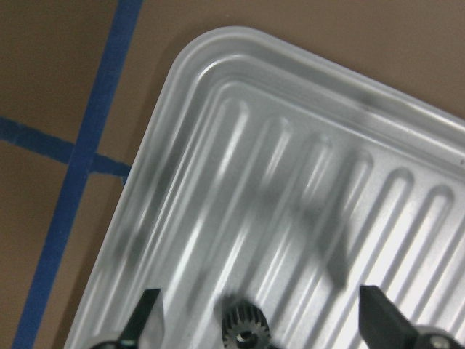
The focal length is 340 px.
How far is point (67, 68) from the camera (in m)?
0.147
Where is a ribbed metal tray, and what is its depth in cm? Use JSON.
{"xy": [290, 167], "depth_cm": 15.2}
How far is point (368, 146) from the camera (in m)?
0.150
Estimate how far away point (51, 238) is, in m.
0.157
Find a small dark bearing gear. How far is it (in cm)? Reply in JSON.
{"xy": [243, 331], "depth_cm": 15.0}
